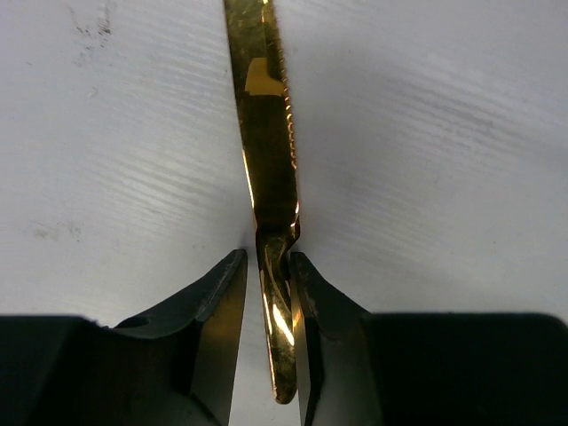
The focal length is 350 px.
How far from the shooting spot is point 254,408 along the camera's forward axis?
195 millimetres

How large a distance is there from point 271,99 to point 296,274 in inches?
2.38

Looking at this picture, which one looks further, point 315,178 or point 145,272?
point 145,272

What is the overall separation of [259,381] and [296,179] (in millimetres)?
115

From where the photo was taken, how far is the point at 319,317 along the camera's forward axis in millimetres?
77

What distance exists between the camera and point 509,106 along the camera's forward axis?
0.390 ft

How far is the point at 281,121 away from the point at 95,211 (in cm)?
8.6

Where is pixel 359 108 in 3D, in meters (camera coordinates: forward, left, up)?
(0.121, -0.028, 0.038)

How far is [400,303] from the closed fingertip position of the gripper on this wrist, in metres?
0.065

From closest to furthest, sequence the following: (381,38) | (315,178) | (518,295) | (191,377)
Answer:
(191,377)
(381,38)
(315,178)
(518,295)

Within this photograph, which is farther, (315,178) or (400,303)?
(400,303)

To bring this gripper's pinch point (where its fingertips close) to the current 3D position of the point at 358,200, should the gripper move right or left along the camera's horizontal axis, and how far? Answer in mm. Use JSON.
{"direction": "right", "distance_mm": 37}

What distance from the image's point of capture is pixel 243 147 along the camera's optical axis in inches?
5.05

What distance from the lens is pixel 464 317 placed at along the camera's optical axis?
3.4 cm

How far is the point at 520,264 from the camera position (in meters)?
0.147

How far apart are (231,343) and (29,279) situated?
0.365 feet

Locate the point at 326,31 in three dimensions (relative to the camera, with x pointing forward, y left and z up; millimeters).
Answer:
(111, -15, 60)

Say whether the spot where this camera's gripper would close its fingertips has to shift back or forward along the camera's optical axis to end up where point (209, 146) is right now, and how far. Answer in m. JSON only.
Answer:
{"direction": "back", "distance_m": 0.020}

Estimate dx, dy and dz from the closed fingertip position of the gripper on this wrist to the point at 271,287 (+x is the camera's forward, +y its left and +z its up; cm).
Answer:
(0.2, -0.2, -1.3)

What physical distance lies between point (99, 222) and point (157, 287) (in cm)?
3.8

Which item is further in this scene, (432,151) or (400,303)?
(400,303)

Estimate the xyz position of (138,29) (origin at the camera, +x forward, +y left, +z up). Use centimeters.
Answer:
(11.2, 4.6, 6.2)

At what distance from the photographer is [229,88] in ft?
0.392

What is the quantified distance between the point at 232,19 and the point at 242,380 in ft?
0.550

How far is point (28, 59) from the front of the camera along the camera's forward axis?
11.7 centimetres

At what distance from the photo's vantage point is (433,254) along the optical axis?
0.146 m

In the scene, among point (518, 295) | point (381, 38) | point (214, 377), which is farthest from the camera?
point (518, 295)
